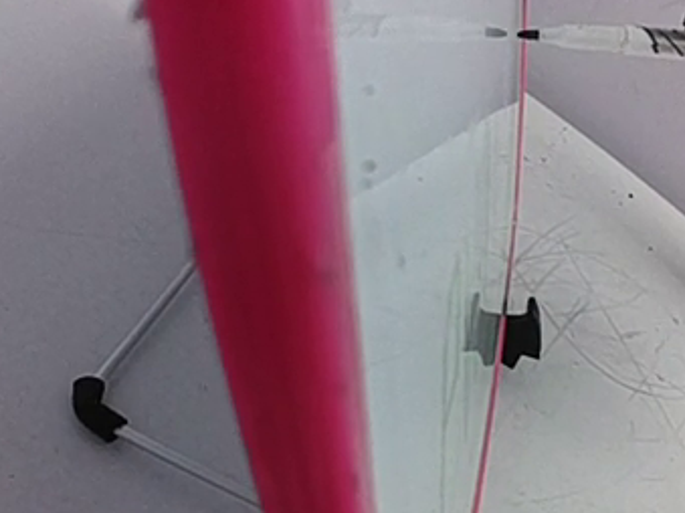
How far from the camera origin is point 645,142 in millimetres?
684

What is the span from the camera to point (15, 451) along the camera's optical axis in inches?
8.16

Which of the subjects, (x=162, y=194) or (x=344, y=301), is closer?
(x=344, y=301)

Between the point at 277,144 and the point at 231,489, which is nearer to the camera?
the point at 277,144

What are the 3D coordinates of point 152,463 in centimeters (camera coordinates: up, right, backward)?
(-7.1, -6.7, -22.8)

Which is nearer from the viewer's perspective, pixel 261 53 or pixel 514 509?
pixel 261 53

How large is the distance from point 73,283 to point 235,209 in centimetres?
25.9

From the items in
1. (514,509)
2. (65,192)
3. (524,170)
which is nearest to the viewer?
(514,509)

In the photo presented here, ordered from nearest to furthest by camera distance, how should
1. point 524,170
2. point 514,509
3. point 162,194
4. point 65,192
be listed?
1. point 514,509
2. point 65,192
3. point 162,194
4. point 524,170

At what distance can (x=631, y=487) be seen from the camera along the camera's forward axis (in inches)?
12.69

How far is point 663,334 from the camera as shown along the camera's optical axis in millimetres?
452

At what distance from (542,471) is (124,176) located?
0.250 metres

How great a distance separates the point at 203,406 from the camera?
0.833 ft

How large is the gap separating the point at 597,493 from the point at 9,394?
0.268 meters

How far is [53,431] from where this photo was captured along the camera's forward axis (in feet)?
0.720

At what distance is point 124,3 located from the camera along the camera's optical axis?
18.52 inches

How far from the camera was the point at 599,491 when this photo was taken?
311 mm

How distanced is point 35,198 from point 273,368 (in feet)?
0.959

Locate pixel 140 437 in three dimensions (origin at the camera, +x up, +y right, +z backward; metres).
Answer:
(-0.063, -0.073, -0.232)

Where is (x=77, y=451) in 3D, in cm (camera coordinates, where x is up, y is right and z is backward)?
(-6.5, -9.2, -21.8)

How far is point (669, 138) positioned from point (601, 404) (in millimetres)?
422

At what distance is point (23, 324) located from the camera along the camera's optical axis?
24.6 cm

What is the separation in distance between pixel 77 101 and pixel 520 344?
0.274 m
